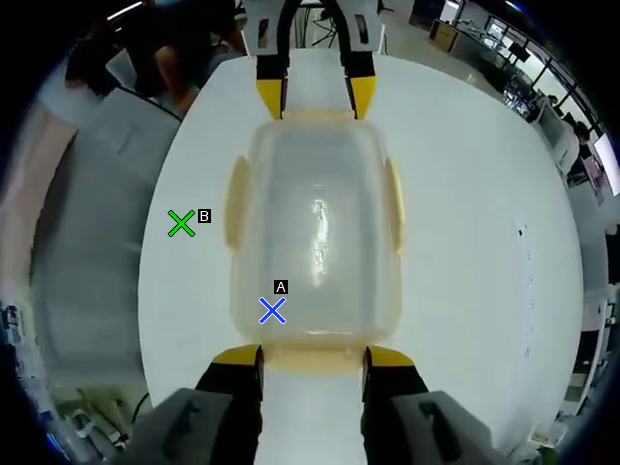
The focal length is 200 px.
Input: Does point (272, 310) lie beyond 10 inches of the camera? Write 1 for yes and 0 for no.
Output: 0
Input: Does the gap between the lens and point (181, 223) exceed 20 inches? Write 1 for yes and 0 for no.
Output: 0
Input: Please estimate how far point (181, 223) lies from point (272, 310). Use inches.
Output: Approximately 6.4 inches.
